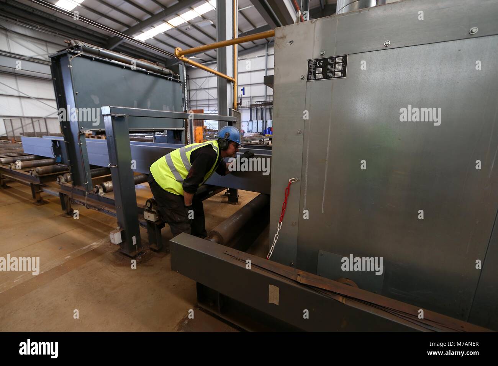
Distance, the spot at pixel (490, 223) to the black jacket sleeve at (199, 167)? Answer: 6.3 feet
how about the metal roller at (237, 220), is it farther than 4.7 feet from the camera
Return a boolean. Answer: true
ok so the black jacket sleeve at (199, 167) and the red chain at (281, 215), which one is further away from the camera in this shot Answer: the black jacket sleeve
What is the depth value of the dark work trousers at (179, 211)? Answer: 8.1 feet
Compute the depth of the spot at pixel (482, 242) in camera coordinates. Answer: 4.2 feet
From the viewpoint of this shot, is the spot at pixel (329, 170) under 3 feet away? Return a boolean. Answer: false
